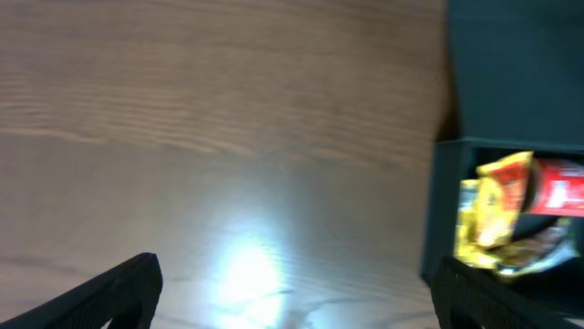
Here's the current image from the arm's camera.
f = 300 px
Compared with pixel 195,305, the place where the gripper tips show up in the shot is higher.
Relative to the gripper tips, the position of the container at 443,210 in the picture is higher.
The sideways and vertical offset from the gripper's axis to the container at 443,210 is 17.7 centimeters right and 13.0 centimeters down.
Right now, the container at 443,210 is 31.1 centimeters from the gripper tips.
